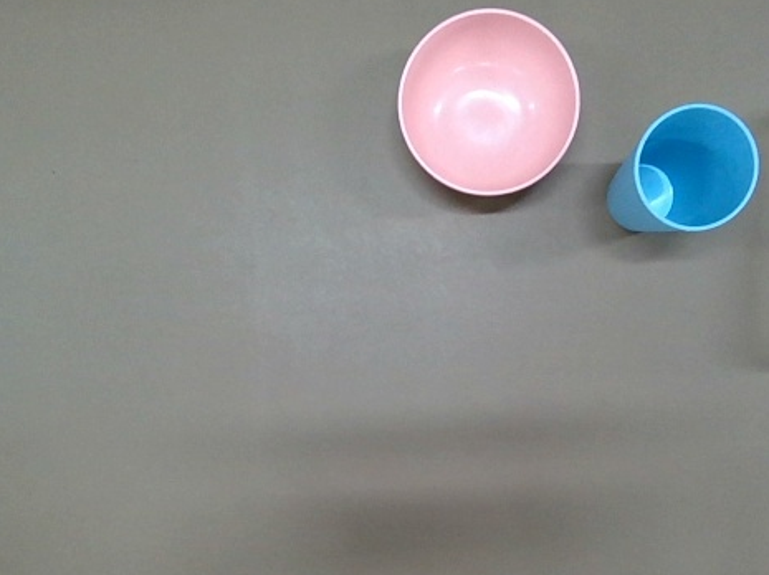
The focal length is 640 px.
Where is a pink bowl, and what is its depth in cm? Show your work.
Location: (487, 96)
Endpoints: (399, 102), (577, 102)
Apparent span = 577 − 399 = 178 px
True span ≈ 13.5 cm
Distance from the camera = focal length × true span ÷ apparent span = 640 × 13.5 ÷ 178 = 48.5 cm
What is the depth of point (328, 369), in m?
0.548
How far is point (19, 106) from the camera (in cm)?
53.4
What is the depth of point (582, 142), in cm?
52.7
